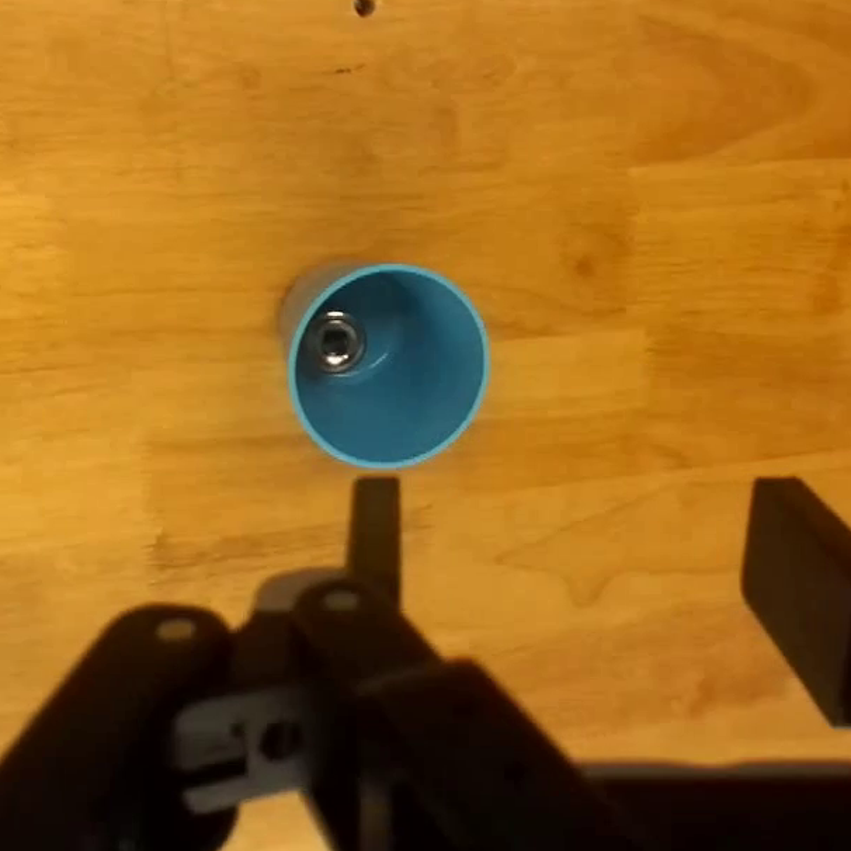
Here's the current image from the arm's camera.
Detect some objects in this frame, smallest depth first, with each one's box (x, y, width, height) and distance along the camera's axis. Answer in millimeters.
metal nut: [305, 310, 60, 64], 435 mm
blue cup: [278, 263, 211, 206], 437 mm

